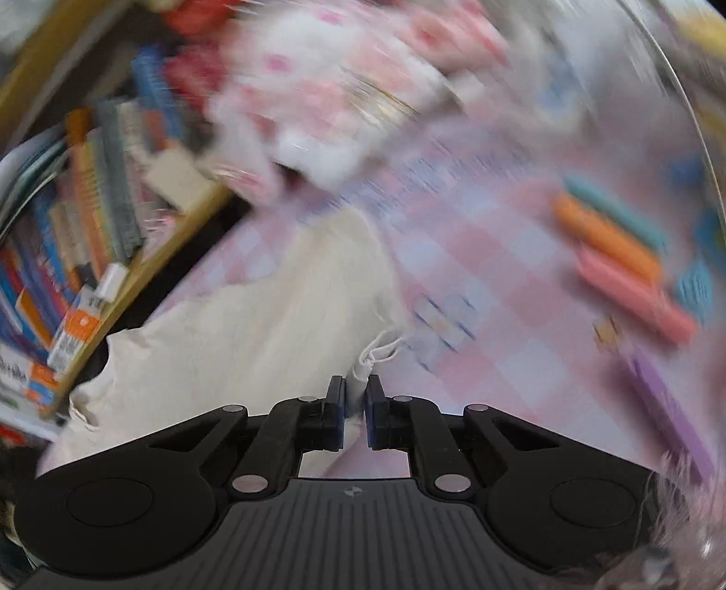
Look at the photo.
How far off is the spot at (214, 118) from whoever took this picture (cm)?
28.8 cm
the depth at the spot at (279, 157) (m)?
0.273 m
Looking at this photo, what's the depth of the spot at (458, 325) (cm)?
18.3 cm
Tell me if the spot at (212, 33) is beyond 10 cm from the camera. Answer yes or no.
yes
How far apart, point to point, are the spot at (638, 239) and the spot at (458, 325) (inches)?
4.5 in
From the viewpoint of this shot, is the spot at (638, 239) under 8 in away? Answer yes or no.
yes
